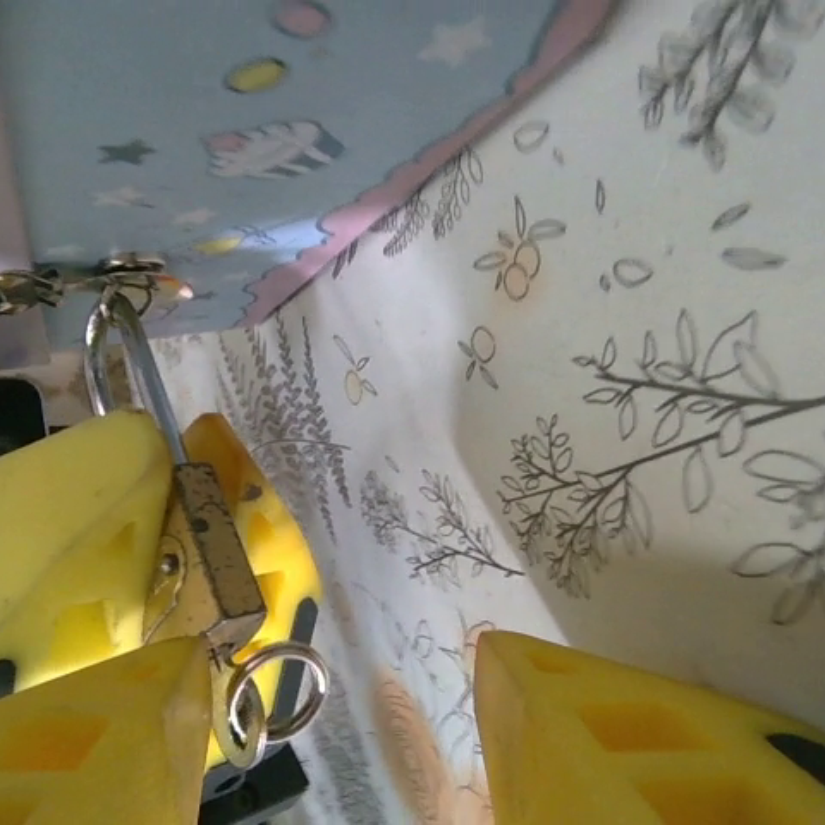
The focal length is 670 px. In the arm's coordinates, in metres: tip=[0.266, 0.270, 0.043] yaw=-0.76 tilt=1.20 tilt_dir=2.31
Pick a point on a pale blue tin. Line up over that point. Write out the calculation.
Pale blue tin: at (296, 138)
Spot straight below the gripper: (530, 611)
Error right in the image ~ -0.018 m
Error up in the image ~ 0.068 m
Image right, in the arm's axes = (cos(yaw), sin(yaw)) = (cos(-0.76), sin(-0.76)) = (0.725, -0.689)
Image up, in the arm's axes = (-sin(yaw), cos(yaw)) = (0.689, 0.725)
Move = error right * image right + error up * image up = -0.018 * (0.725, -0.689) + 0.068 * (0.689, 0.725) = (0.034, 0.062) m
New position = tip + move = (0.266, 0.270) + (0.034, 0.062) = (0.300, 0.332) m
Length of the move = sqrt(0.034**2 + 0.062**2) = 0.071 m
Lined up before moving (within 0.02 m)? 0.071 >= 0.02, so no
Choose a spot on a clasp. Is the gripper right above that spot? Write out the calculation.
Clasp: at (64, 284)
Spot straight below the gripper: (530, 611)
Error right in the image ~ -0.059 m
Error up in the image ~ 0.046 m
Image right, in the arm's axes = (cos(yaw), sin(yaw)) = (cos(-0.76), sin(-0.76)) = (0.725, -0.689)
Image up, in the arm's axes = (-sin(yaw), cos(yaw)) = (0.689, 0.725)
Move = error right * image right + error up * image up = -0.059 * (0.725, -0.689) + 0.046 * (0.689, 0.725) = (-0.011, 0.074) m
New position = tip + move = (0.266, 0.270) + (-0.011, 0.074) = (0.255, 0.344) m
Length of the move = sqrt((-0.011)**2 + 0.074**2) = 0.075 m
Lined up (within 0.02 m)? 0.075 >= 0.02, so no
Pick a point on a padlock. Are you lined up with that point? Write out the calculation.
Padlock: at (213, 542)
Spot straight below the gripper: (530, 611)
Error right in the image ~ -0.016 m
Error up in the image ~ 0.015 m
Image right, in the arm's axes = (cos(yaw), sin(yaw)) = (cos(-0.76), sin(-0.76)) = (0.725, -0.689)
Image up, in the arm's axes = (-sin(yaw), cos(yaw)) = (0.689, 0.725)
Move = error right * image right + error up * image up = -0.016 * (0.725, -0.689) + 0.015 * (0.689, 0.725) = (-0.001, 0.022) m
New position = tip + move = (0.266, 0.270) + (-0.001, 0.022) = (0.265, 0.292) m
Length of the move = sqrt((-0.001)**2 + 0.022**2) = 0.022 m
Lined up (within 0.02 m)? 0.022 >= 0.02, so no
